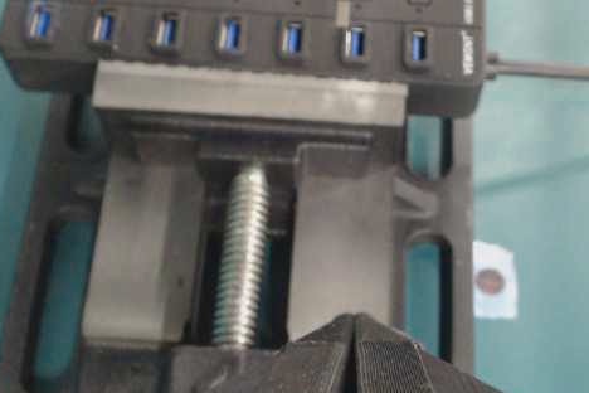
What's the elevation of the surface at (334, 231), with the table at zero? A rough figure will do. 26 millimeters
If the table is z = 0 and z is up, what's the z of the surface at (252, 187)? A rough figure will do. 40 millimeters
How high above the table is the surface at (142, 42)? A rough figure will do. 54 millimeters
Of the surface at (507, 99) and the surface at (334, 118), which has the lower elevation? the surface at (507, 99)
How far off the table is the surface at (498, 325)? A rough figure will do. 0 millimeters
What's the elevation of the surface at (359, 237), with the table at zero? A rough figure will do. 25 millimeters
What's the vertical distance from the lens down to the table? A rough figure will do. 268 millimeters
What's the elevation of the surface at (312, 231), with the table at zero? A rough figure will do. 26 millimeters
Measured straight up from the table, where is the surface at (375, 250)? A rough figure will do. 25 millimeters
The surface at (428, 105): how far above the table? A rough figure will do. 43 millimeters
